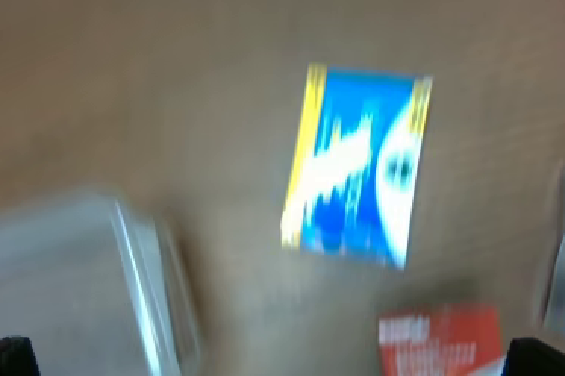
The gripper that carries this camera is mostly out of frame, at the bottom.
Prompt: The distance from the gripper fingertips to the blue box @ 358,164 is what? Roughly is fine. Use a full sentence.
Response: The gap from the gripper tips to the blue box @ 358,164 is around 9 inches.

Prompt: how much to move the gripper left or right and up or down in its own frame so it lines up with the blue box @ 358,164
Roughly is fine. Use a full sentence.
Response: The in-plane displacement from the gripper axis to the blue box @ 358,164 amounts to 2 inches to the right and 2 inches down.

